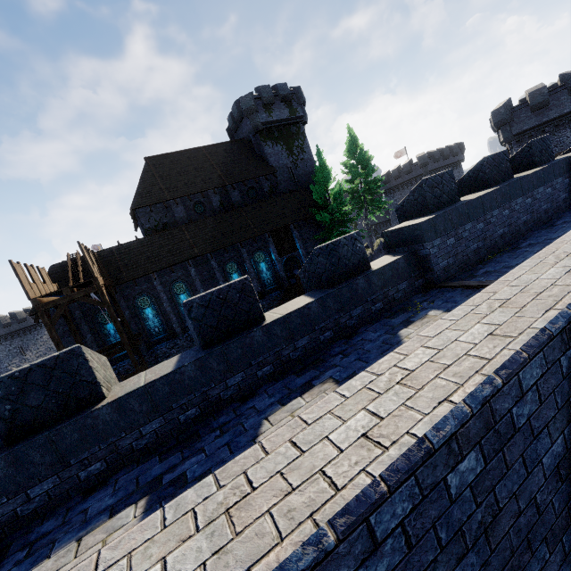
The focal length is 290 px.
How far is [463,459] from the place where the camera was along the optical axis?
1.80 meters

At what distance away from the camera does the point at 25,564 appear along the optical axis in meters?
3.28

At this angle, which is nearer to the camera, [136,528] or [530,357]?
[136,528]

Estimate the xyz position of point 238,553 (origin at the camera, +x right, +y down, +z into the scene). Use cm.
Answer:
(-24, 135, 144)

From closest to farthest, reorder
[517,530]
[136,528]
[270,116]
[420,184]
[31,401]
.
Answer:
1. [136,528]
2. [517,530]
3. [31,401]
4. [420,184]
5. [270,116]

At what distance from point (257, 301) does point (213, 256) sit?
2110 cm

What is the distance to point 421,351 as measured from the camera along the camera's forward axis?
2.62 meters

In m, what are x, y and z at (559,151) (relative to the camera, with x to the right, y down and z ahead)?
(27.19, -13.31, 28.30)

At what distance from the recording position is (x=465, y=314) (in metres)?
3.00

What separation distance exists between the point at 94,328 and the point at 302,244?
788 inches

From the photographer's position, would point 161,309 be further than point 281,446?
Yes

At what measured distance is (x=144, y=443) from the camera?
4613mm

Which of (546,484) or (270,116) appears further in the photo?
(270,116)

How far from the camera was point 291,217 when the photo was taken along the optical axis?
2944 cm

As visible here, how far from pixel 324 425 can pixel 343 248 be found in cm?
502

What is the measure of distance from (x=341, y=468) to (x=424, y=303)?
18.2 feet

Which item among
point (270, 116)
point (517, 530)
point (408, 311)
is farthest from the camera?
point (270, 116)

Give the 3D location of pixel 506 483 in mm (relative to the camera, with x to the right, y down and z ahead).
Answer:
(1536, 1374, 1985)

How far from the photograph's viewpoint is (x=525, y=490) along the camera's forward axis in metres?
2.08

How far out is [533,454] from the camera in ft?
7.01

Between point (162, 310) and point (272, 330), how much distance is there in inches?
841

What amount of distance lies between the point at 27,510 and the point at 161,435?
6.03 feet

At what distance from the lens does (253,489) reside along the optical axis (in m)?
1.79
